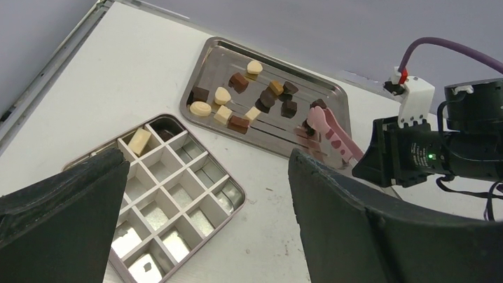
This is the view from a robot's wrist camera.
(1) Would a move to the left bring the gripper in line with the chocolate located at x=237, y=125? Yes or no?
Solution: No.
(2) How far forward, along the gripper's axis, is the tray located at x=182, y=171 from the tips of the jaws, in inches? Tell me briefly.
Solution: The approach-axis offset between the TCP and the tray located at x=182, y=171 is 4.9 in.
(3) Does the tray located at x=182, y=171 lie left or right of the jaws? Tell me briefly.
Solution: Measured against the claw, the tray located at x=182, y=171 lies left.
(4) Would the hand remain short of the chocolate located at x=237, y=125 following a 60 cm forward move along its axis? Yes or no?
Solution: No.
